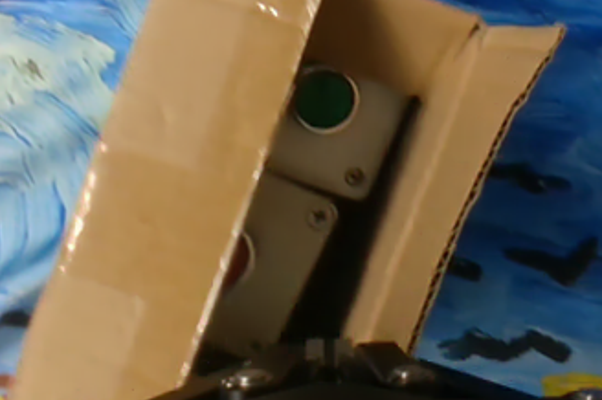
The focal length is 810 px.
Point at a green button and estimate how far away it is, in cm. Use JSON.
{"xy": [323, 100], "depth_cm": 33.6}
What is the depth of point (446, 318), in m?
0.43
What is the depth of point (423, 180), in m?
0.28
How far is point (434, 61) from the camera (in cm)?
31.5
